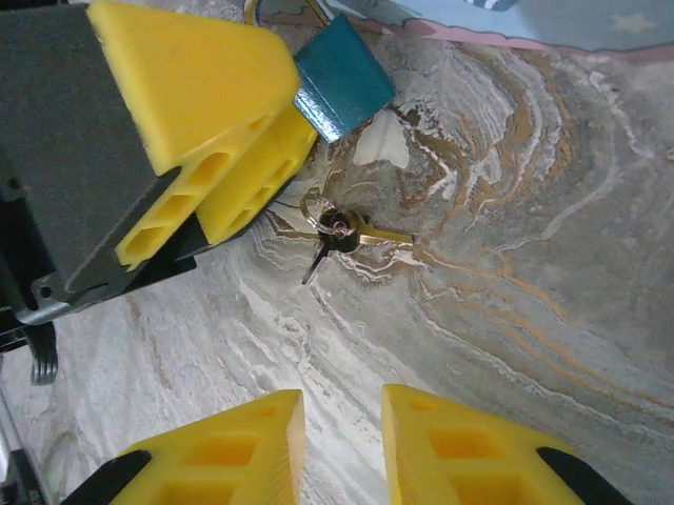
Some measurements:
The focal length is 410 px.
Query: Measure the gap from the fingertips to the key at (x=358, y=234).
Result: 5.4 centimetres, roughly.
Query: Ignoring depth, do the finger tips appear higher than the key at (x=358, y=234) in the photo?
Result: No.
